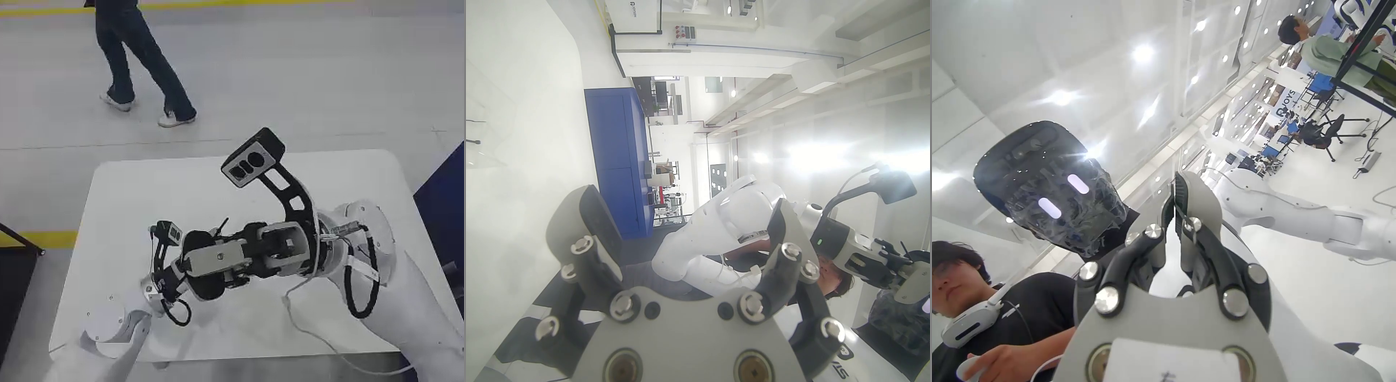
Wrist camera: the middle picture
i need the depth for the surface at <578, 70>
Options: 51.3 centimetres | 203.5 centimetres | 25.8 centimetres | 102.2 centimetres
51.3 centimetres
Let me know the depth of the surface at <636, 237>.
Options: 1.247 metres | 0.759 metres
0.759 metres
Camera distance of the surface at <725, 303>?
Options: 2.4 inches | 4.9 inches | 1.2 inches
2.4 inches
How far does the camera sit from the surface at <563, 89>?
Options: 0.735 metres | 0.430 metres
0.430 metres
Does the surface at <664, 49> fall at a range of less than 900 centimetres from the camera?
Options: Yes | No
Yes
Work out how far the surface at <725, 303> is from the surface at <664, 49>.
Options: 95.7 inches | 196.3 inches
196.3 inches
